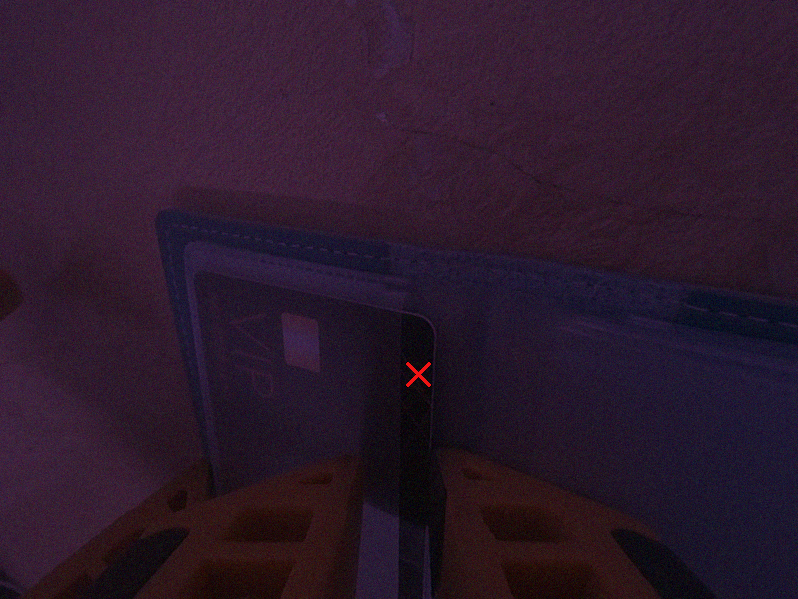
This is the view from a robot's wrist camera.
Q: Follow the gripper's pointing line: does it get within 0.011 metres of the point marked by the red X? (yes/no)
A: no
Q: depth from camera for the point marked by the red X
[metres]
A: ~0.084 metres
